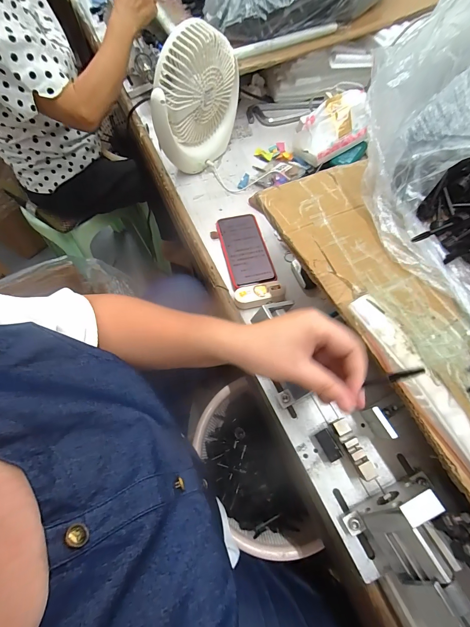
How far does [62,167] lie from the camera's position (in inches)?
30.61

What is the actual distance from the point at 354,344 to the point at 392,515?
0.183 m

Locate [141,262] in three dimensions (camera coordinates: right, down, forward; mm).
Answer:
(-534, -287, 1660)

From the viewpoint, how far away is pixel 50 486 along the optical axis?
7.42 inches

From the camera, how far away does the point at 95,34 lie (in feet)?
2.968

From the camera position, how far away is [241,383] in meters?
0.598

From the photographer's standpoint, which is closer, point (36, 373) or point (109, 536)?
point (109, 536)

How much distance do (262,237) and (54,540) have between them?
1.637 feet

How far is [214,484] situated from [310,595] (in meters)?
0.226

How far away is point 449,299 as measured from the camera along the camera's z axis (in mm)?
333

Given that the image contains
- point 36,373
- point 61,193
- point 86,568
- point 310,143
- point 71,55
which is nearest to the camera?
point 86,568

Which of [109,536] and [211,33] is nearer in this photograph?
[109,536]

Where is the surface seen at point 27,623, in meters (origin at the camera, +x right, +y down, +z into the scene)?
(-0.114, 0.170, 0.150)

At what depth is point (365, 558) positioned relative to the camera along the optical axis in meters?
0.311

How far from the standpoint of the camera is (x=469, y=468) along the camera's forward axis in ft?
0.813

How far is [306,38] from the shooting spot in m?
0.622

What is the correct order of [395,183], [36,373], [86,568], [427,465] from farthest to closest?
[395,183] → [427,465] → [36,373] → [86,568]

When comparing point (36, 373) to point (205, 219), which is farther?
point (205, 219)

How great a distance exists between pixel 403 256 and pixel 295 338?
209 millimetres

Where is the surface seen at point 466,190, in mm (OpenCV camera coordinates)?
(305, -160, 377)

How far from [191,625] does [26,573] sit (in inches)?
4.45

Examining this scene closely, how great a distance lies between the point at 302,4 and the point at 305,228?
1.667 ft

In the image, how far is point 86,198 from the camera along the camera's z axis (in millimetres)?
854
